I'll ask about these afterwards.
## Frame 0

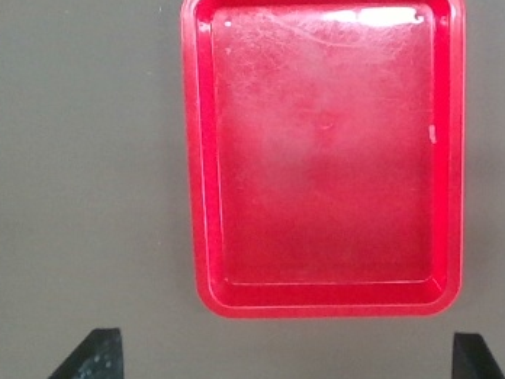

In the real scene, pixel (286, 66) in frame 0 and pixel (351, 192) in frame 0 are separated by 5.7 inches, point to point.
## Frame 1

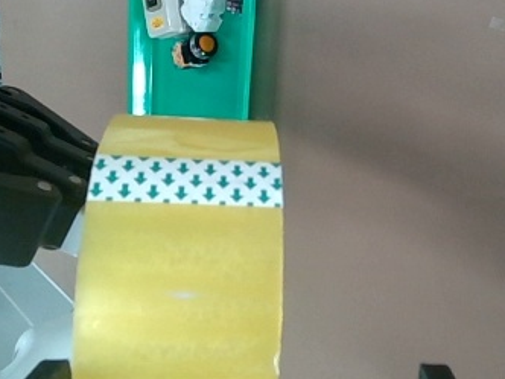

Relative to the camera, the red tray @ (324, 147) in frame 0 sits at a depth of 22.2 inches.
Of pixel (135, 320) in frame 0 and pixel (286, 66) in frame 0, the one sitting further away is pixel (135, 320) in frame 0.
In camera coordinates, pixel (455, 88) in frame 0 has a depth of 20.3 inches.
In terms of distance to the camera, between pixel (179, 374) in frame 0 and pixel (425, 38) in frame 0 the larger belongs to pixel (179, 374) in frame 0.
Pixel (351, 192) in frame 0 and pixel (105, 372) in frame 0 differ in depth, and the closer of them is pixel (105, 372) in frame 0.
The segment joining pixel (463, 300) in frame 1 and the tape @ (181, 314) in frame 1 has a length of 19.7 inches.
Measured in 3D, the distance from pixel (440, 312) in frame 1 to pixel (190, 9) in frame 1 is 18.8 inches.
